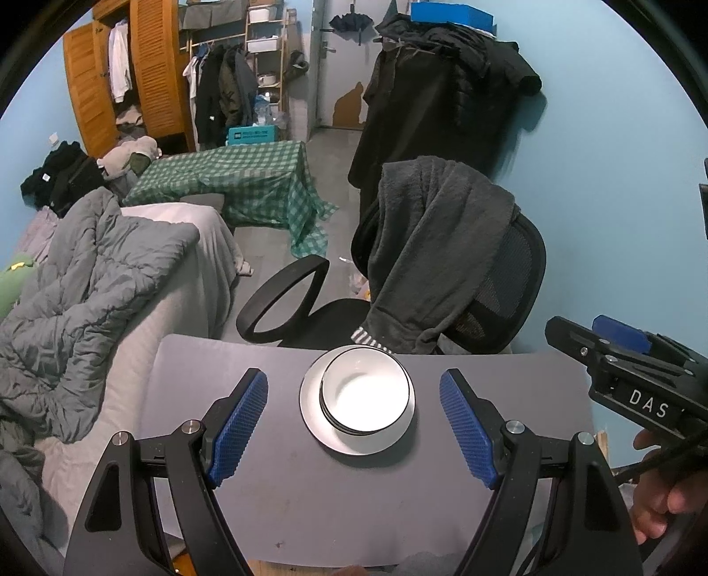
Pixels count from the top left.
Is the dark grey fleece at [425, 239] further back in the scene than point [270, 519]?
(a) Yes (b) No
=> (a) Yes
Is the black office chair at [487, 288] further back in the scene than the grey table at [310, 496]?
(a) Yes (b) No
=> (a) Yes
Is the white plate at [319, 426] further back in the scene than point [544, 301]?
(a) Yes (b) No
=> (b) No
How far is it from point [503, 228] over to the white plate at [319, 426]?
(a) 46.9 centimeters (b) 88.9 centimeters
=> (a) 46.9 centimeters
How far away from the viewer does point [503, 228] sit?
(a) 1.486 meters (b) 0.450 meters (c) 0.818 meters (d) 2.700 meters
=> (b) 0.450 meters
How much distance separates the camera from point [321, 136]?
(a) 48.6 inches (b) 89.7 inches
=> (b) 89.7 inches
